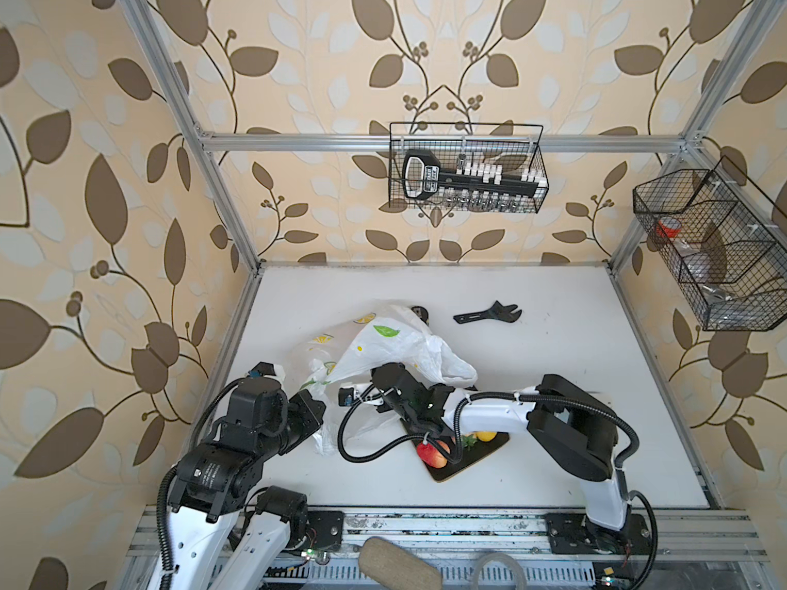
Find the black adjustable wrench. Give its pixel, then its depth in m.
(509, 313), 1.095 m
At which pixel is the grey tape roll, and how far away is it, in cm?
(518, 573), 72.2 cm
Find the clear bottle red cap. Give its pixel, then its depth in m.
(713, 294), 0.733 m
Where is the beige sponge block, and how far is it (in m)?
(388, 563), 0.689 m
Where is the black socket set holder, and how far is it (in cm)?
(424, 175), 85.6 cm
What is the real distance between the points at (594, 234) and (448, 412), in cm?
84.1
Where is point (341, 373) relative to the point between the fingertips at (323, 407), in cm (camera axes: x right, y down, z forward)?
2.5, -5.5, 4.7
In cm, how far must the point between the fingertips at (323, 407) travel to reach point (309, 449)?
8.3
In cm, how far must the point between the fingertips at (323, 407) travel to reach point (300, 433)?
11.0
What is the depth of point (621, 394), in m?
0.938
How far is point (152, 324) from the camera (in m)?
0.805
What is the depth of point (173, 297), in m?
0.876
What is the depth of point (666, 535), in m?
0.754
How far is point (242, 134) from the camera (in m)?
0.938
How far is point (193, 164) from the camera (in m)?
0.953
